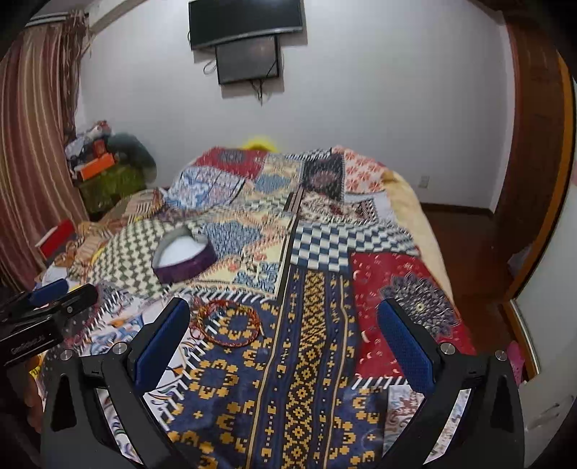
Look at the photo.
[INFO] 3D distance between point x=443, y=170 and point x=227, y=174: 1.57 m
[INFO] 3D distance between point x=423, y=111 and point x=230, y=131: 1.33 m
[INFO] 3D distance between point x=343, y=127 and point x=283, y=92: 0.44 m
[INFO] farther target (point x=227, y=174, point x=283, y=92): point x=283, y=92
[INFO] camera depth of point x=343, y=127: 1.28 m
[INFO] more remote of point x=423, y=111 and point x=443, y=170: point x=443, y=170
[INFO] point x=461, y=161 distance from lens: 1.22 m
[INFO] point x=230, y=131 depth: 1.37 m
